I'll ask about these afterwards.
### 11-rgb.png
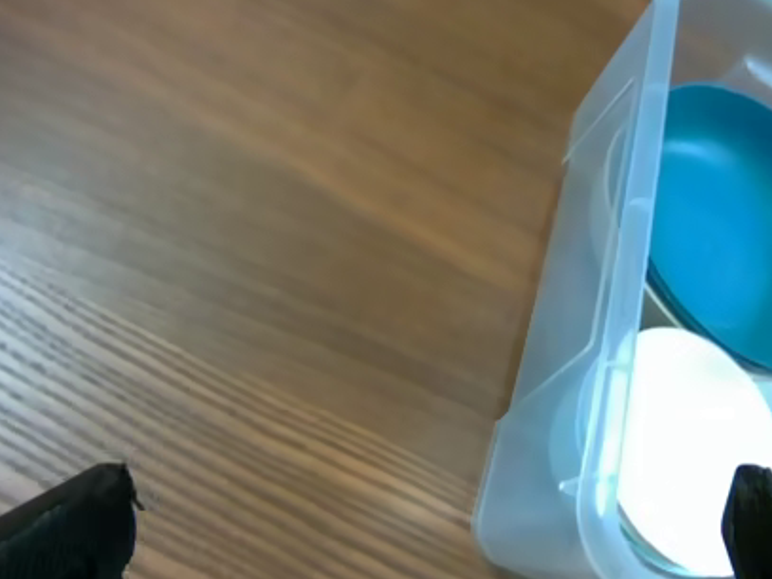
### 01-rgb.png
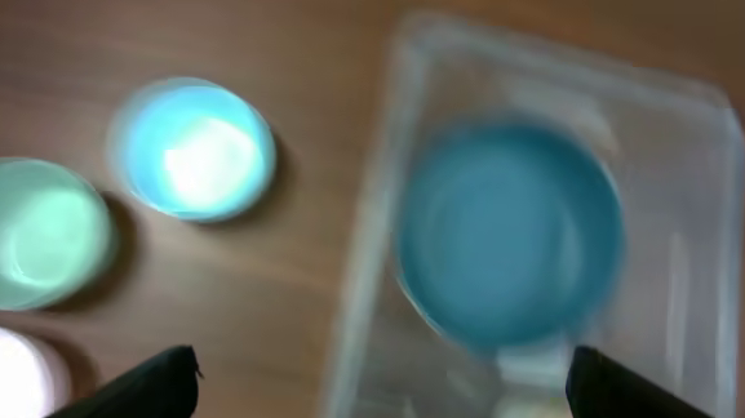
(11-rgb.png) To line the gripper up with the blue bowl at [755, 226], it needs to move 233 mm right.
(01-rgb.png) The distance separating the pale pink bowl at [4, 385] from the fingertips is 419 mm.
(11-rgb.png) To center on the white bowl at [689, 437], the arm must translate right.
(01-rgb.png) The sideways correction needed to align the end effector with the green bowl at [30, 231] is 319 mm left.
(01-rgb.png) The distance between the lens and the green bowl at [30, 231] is 372 mm.
